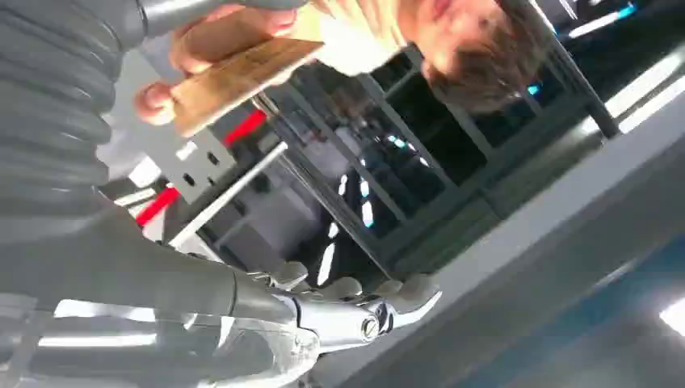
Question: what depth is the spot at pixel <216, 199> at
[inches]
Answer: 38.8 in

